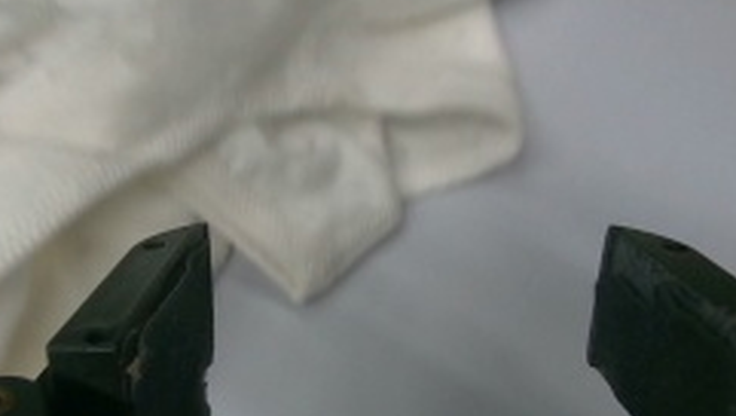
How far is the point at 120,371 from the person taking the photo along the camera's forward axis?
0.216ft

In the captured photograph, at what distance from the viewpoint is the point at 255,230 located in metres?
0.184

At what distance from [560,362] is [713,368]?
3.54 inches

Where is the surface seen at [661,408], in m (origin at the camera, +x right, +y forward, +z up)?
(0.037, 0.084, -0.025)

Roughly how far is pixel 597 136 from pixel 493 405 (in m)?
0.082

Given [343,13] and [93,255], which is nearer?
[93,255]

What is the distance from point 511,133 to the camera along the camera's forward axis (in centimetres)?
19.3

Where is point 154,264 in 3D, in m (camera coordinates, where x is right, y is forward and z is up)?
(-0.028, 0.086, -0.007)

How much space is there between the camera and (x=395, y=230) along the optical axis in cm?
18.1

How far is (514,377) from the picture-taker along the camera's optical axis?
0.160 meters

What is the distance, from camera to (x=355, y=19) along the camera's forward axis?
0.219 metres

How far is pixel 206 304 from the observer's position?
0.096 meters

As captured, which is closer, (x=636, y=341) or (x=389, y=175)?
(x=636, y=341)

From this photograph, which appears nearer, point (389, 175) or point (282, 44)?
point (389, 175)

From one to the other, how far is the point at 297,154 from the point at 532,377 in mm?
90

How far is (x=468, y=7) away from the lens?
0.714ft

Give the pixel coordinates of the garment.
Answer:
(151,71)
